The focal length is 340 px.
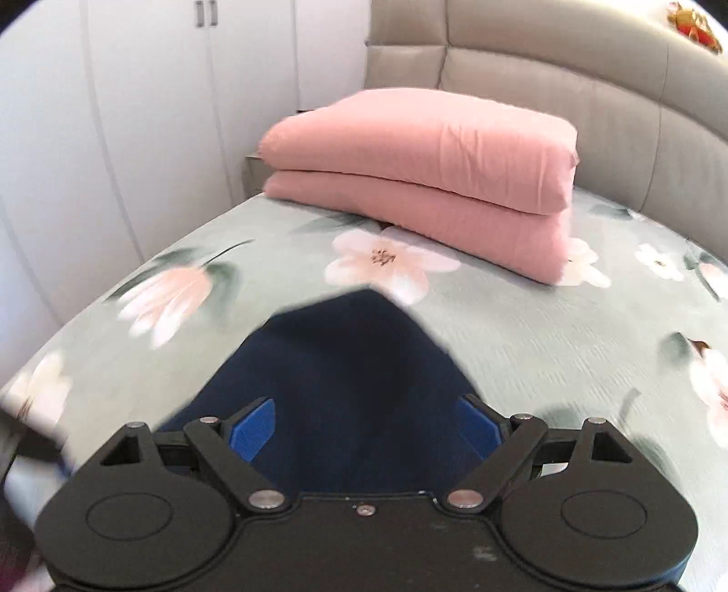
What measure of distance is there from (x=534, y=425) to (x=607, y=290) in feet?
1.384

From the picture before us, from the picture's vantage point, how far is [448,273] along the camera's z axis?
0.413m

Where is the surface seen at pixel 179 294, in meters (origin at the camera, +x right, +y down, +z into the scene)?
(-0.244, -0.031, 0.384)

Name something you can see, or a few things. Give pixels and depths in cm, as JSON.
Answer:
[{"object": "floral bed", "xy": [568, 364], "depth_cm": 30.7}]

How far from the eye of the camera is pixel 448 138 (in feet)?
1.209

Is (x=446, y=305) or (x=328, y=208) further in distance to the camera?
(x=328, y=208)

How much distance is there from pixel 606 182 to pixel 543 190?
1.877 feet

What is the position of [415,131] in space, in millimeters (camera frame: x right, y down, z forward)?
(58, -240, 385)

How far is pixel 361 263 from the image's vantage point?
0.423 metres

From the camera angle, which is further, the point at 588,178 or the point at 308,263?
the point at 588,178

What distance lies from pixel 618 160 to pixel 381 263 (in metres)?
0.737

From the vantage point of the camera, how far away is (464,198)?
1.350 feet

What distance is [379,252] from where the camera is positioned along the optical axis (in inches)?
17.40

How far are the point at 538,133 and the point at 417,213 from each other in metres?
0.200

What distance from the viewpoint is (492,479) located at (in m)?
0.062

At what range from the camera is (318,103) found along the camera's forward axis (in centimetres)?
130.3

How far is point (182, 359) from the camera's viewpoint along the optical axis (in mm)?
306

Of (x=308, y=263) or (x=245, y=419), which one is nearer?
(x=245, y=419)
